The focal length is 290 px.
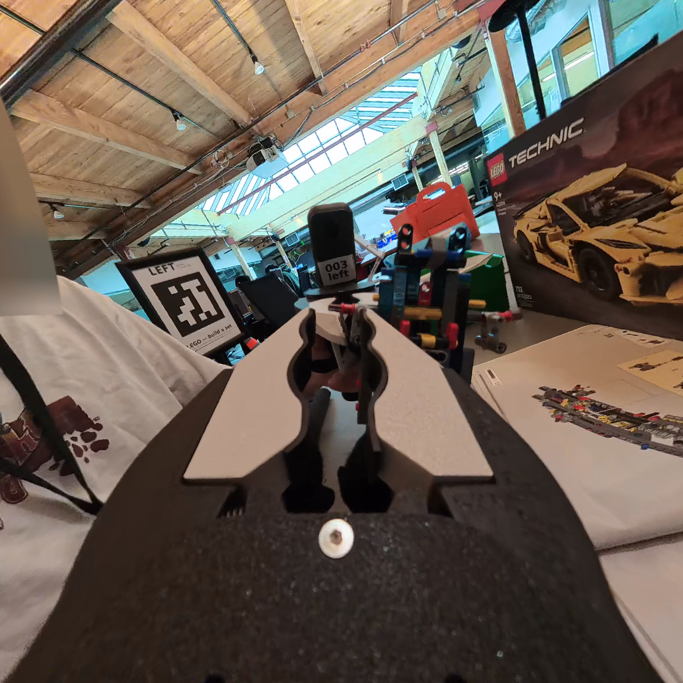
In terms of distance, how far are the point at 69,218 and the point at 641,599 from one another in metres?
6.487

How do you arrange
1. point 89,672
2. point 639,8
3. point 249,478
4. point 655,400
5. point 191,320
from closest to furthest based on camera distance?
point 89,672 < point 249,478 < point 655,400 < point 191,320 < point 639,8

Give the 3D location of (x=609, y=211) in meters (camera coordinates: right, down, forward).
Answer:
(0.285, -0.138, 0.305)

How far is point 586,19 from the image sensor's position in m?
3.988

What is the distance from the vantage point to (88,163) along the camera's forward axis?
12.224 feet

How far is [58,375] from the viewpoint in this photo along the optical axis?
1.015 feet

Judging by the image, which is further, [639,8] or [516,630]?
[639,8]

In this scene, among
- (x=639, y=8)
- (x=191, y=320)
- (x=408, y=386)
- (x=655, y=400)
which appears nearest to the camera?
(x=408, y=386)

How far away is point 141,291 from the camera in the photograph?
70.5 centimetres

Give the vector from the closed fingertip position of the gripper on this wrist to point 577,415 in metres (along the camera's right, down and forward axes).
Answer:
(0.218, 0.083, 0.111)

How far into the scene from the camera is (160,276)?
750mm

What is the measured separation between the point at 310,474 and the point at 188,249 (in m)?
0.749

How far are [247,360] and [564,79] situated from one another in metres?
6.682

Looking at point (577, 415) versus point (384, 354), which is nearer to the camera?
point (384, 354)

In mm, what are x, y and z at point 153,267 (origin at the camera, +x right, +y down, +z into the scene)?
(-486, -191, 742)

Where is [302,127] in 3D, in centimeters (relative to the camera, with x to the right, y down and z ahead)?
(-61.3, -339.5, 455.4)

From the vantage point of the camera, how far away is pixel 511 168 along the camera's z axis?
1.349 ft

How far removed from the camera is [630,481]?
19.0cm

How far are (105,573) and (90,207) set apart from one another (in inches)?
247.60

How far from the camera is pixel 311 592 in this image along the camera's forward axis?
0.043m

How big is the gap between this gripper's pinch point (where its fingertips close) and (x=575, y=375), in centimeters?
30.9

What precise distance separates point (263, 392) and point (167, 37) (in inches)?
171.57

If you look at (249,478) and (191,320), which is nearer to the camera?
(249,478)

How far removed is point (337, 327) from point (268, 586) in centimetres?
15.4

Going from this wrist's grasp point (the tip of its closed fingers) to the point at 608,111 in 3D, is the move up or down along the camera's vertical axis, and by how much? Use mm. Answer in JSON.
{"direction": "up", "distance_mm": 201}

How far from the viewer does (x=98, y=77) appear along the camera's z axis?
9.260 ft

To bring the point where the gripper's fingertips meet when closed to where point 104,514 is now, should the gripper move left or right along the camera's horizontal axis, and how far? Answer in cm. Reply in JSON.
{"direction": "left", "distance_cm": 4.6}
